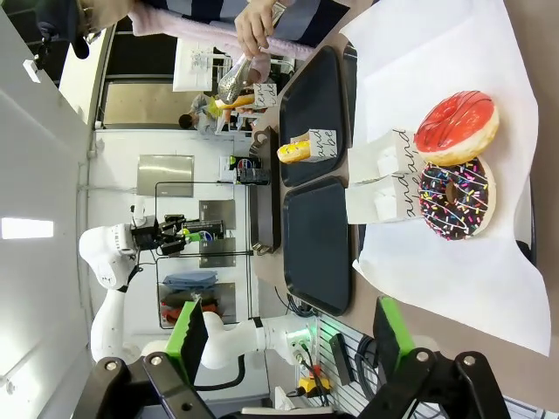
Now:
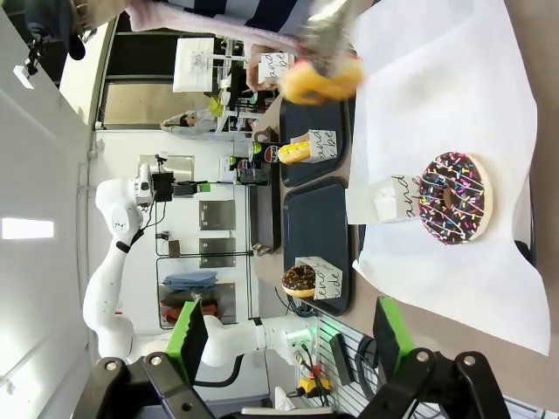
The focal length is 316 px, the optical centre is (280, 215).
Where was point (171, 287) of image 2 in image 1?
[171, 287]
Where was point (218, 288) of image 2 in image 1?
[218, 288]
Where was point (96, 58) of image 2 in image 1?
[96, 57]
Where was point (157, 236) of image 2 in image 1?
hidden
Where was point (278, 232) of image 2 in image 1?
[278, 232]
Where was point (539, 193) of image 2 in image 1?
[539, 193]
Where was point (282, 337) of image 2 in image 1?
[282, 337]
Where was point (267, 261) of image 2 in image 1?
[267, 261]
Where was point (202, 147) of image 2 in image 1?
[202, 146]
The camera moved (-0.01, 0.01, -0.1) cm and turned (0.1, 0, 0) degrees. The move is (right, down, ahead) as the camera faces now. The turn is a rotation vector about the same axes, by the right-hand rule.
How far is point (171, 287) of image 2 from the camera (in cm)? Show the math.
In image 1: (171, 287)
Lens distortion: too large to triangulate
Depth by eye ≈ 334.4 cm
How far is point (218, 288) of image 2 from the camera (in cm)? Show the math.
In image 1: (218, 288)
Lens distortion: small
Corrected for the turn = (218, 288) rotated by (-0.1, 0, 0) degrees = (218, 289)
Shift in y = 289 - 288 = 1 px, too small to triangulate
Depth by eye ≈ 352.4 cm
